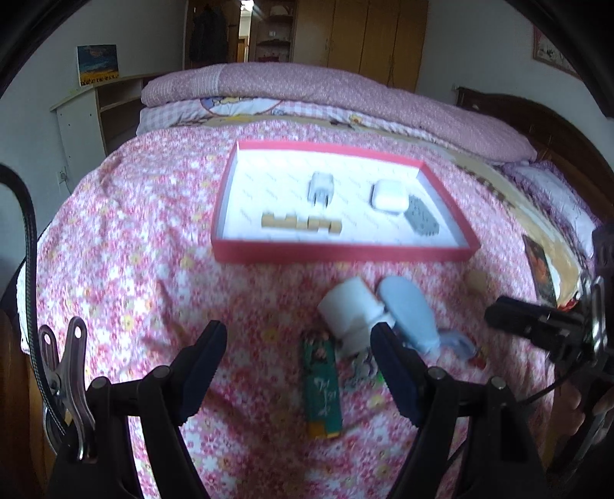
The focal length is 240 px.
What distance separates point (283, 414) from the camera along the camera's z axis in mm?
132

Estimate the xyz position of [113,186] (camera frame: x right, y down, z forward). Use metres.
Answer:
(-0.266, -0.111, 0.252)

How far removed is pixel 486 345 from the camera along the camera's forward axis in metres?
0.172

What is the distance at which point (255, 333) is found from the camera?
0.163 metres

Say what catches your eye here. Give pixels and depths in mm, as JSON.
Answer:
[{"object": "green card", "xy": [320, 388], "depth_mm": 137}, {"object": "grey plate", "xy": [421, 219], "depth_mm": 251}, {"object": "red-rimmed tray", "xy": [345, 254], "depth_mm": 194}, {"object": "pale blue brush", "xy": [413, 313], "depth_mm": 161}, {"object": "white charger", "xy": [320, 188], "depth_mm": 233}, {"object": "folded pink quilt", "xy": [326, 88], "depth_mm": 624}]

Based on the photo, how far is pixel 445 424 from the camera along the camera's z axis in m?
0.045

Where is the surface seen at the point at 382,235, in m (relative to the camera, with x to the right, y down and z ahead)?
(0.090, -0.029, 0.236)

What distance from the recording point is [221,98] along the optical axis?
61.1cm

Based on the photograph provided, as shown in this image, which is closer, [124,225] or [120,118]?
[124,225]

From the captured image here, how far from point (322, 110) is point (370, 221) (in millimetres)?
637

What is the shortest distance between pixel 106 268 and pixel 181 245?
0.082m

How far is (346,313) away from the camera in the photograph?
144 millimetres

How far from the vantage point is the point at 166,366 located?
0.071m

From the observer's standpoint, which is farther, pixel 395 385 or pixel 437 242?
pixel 437 242

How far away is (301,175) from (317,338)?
0.665 ft

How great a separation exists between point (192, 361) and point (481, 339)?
0.827 feet

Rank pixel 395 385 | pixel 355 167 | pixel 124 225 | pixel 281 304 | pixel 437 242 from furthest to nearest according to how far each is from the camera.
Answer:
1. pixel 355 167
2. pixel 437 242
3. pixel 124 225
4. pixel 281 304
5. pixel 395 385

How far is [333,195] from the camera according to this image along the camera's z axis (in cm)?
23.7
